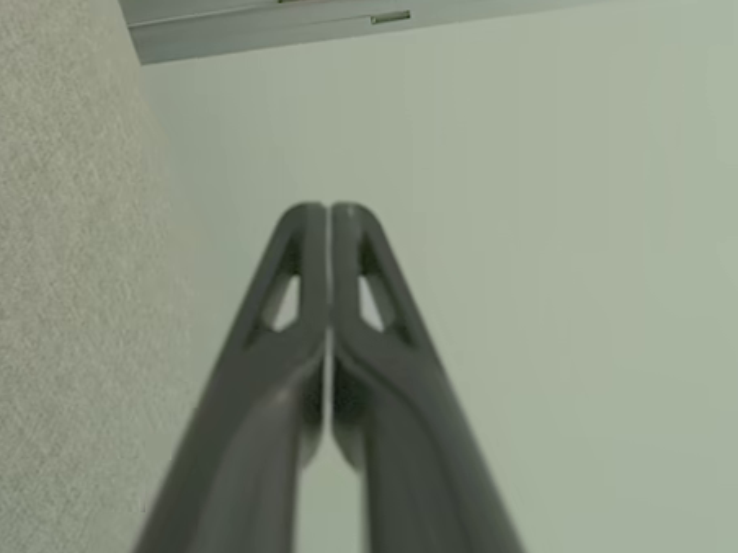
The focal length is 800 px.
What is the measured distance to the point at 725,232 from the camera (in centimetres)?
82.8

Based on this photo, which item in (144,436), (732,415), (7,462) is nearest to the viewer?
(7,462)

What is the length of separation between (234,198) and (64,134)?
51.1 centimetres

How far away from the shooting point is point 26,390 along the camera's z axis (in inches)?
10.31

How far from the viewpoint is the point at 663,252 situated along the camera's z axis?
2.768 feet

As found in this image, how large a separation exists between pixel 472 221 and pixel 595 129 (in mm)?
149

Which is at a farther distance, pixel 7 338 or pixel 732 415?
pixel 732 415

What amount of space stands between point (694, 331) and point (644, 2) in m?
0.39

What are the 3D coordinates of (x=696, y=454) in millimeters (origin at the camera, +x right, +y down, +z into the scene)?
(392, 211, 1021)

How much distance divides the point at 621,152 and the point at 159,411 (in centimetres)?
55.8

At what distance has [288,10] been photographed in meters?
0.69

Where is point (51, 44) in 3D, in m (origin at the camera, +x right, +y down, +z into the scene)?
(-0.124, -0.091, 0.295)

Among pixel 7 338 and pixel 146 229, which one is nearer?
pixel 7 338

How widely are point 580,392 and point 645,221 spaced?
0.782 feet

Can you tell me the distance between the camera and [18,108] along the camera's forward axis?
10.49 inches

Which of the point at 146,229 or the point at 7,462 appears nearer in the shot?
the point at 7,462

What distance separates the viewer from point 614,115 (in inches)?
29.57

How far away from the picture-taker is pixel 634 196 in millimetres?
806

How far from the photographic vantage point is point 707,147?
772 millimetres

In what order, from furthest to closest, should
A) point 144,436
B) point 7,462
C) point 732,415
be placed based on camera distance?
1. point 732,415
2. point 144,436
3. point 7,462

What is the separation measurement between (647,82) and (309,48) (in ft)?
1.02

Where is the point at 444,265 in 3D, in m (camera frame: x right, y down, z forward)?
(0.079, -0.014, 0.857)

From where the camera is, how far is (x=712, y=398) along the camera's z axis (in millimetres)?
965
